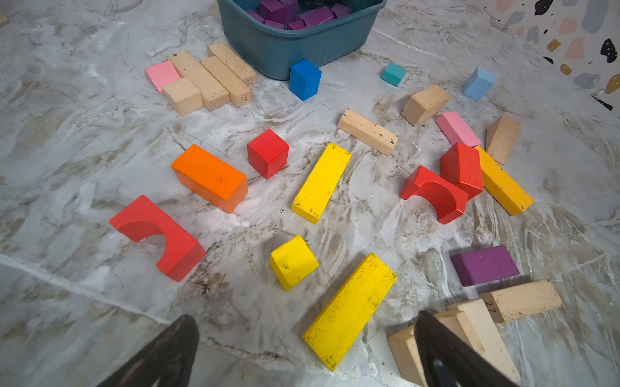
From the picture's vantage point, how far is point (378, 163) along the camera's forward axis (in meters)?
0.26

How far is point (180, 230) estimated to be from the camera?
15.9 cm

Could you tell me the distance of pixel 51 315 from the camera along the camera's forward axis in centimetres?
14.7

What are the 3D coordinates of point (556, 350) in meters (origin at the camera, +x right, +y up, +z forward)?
(0.229, -0.128, 0.198)

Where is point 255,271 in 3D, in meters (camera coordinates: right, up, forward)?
(-0.043, -0.056, 0.182)

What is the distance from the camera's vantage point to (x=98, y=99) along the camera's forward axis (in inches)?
9.09

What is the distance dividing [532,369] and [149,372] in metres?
0.29

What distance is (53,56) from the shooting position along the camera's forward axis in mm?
245

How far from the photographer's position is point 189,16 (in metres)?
0.33

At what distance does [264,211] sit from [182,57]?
0.21 meters

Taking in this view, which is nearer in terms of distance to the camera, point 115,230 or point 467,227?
point 115,230

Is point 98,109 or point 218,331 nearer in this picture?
point 218,331

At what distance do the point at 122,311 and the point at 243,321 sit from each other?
85 mm

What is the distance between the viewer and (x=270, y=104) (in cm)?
27.4

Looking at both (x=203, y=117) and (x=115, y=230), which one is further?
(x=203, y=117)

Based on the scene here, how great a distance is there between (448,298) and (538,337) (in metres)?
0.09

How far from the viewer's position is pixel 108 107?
0.750 ft

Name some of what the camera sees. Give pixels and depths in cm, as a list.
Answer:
- long yellow bar [350,309]: 16.9 cm
- pale wooden bar [523,299]: 20.2 cm
- blue cube [304,80]: 26.2 cm
- marble table [84,134]: 21.0 cm
